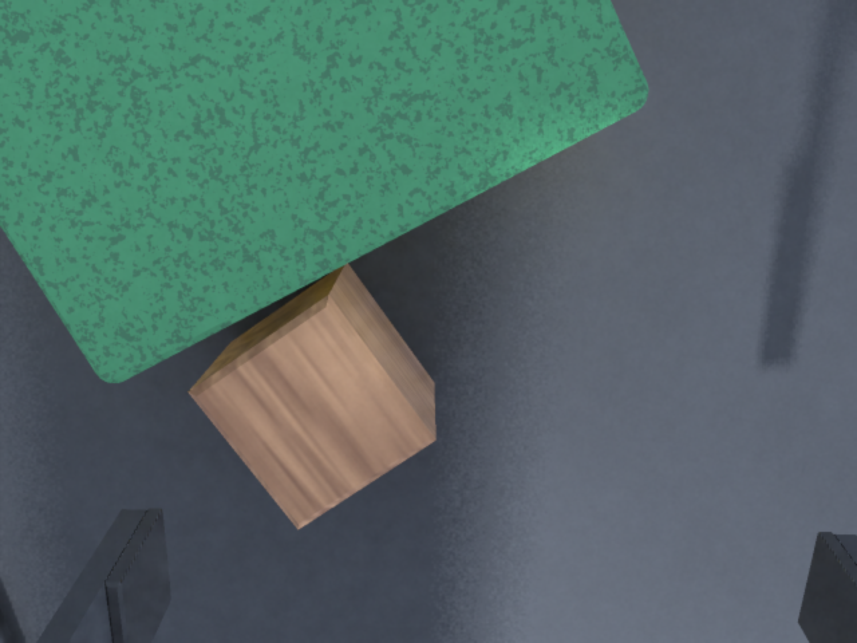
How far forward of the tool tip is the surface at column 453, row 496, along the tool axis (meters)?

0.031

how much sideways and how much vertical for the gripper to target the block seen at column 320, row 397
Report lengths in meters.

0.027 to the left, 0.030 up

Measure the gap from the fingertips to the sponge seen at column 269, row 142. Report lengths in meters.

0.077

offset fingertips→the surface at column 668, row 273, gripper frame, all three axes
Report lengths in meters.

0.036 to the right, 0.040 up, 0.038 forward

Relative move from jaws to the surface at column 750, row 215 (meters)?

0.051 to the right, 0.051 up, 0.040 forward

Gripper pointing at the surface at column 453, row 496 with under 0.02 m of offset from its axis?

Yes.

